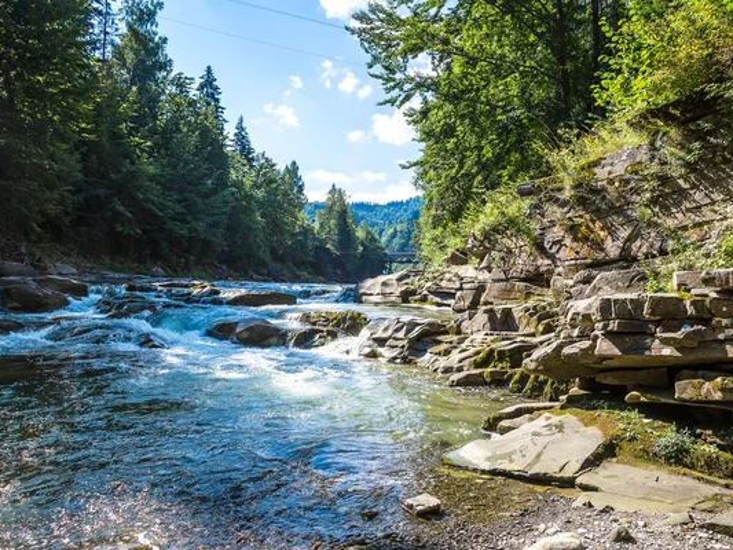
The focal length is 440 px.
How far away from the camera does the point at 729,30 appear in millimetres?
6151

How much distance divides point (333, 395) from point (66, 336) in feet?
30.3

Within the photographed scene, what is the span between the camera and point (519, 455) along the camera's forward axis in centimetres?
441

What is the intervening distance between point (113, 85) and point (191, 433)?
3529cm

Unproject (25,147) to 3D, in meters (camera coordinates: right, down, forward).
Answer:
(-13.76, -5.13, 18.04)

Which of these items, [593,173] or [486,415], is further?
[593,173]

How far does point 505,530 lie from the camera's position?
3.26m

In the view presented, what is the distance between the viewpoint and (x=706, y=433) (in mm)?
4219

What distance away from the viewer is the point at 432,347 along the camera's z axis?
1056cm

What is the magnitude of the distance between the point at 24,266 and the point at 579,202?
75.8 feet

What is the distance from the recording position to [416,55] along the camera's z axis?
550 inches

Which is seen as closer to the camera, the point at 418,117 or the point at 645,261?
the point at 645,261

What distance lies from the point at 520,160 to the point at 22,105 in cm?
1951

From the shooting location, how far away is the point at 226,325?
1383 centimetres

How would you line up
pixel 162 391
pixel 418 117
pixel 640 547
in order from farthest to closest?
pixel 418 117 > pixel 162 391 > pixel 640 547

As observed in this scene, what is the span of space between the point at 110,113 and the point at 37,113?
14175 mm

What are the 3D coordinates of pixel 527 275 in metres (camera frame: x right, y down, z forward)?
(4.01, 0.02, 11.01)

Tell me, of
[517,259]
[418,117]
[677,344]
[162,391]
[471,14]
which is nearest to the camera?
[677,344]

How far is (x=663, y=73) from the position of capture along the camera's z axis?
6.69 m

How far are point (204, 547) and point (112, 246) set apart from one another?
34.5 metres

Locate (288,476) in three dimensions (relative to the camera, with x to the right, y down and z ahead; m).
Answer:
(-0.77, 1.99, 4.39)

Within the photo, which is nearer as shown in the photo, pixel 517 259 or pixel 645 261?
pixel 645 261

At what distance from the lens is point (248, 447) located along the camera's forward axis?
515 centimetres
